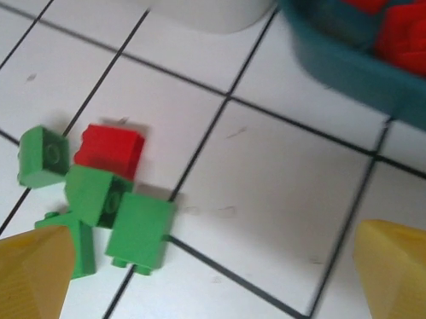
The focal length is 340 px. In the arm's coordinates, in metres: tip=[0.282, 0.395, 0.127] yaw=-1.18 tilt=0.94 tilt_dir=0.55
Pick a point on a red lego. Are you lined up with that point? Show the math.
Red lego: at (110, 151)
Going straight down, the gripper lands at: (252, 262)
Gap right in the image ≈ -0.086 m
Gap up in the image ≈ 0.069 m
Image right, in the arm's axes = (cos(yaw), sin(yaw)) = (cos(-1.18), sin(-1.18)) = (0.381, -0.925)
Image up, in the arm's axes = (-sin(yaw), cos(yaw)) = (0.925, 0.381)
Move = gap right × image right + gap up × image up = -0.086 × (0.381, -0.925) + 0.069 × (0.925, 0.381) = (0.031, 0.106) m
Goal = tip + move = (0.282, 0.395) + (0.031, 0.106) = (0.313, 0.501) m
Length of the move = √(0.031² + 0.106²) = 0.110 m
Lined up (within 0.02 m)? 0.110 ≥ 0.02, so no
